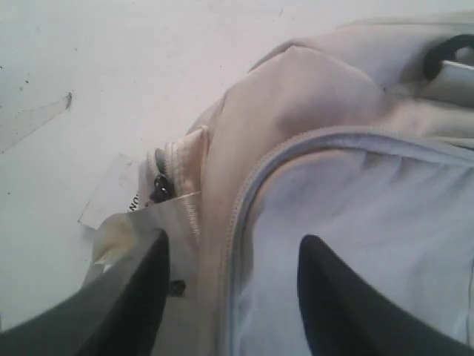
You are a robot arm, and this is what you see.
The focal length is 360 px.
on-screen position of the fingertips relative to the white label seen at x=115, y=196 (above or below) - Below.
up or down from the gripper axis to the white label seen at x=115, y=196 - Down.
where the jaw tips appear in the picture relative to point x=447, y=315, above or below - Above.
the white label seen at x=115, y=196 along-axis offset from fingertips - 19 centimeters.
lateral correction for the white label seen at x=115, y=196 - Left 10 centimeters.
